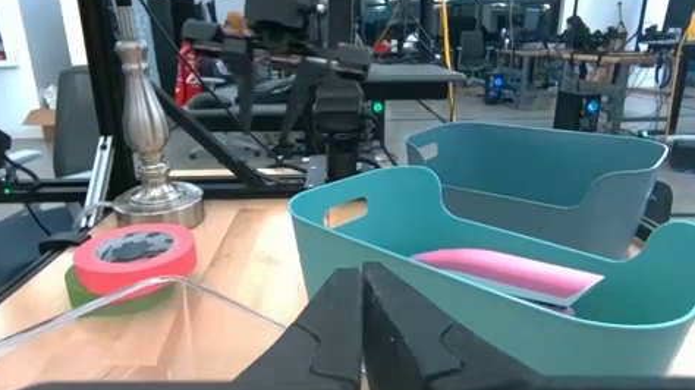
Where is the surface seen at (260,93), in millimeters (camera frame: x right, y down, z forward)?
(-254, -294, 1364)

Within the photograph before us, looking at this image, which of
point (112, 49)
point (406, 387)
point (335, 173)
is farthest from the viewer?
point (335, 173)

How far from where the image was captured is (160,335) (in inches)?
16.18

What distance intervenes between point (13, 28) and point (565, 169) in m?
5.690

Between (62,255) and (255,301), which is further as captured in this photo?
(62,255)

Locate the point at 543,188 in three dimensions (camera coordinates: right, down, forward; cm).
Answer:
(26.7, -0.9, 66.9)

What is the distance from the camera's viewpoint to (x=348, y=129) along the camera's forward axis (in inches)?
28.71

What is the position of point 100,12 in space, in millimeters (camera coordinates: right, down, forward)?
(-330, -244, 613)

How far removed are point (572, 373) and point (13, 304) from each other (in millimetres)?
499

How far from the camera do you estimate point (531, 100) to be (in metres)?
5.592

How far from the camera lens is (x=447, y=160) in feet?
2.305

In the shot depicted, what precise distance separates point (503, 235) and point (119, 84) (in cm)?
56.6

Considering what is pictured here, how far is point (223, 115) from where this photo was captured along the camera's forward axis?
1.255 metres

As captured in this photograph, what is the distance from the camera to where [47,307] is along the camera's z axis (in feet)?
1.479

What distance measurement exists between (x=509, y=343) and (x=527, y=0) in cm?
580.5

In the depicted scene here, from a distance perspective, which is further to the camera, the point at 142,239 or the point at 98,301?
the point at 142,239

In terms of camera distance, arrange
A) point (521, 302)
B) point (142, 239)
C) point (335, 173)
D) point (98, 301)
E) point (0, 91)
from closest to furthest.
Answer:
point (521, 302) < point (98, 301) < point (142, 239) < point (335, 173) < point (0, 91)

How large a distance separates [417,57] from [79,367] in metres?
1.403

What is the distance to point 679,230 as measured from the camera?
0.342 metres

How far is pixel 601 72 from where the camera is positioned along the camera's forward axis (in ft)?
16.014

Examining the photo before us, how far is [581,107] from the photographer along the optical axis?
474.9cm

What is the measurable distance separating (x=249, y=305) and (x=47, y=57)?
225.07 inches

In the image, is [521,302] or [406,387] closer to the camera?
[406,387]
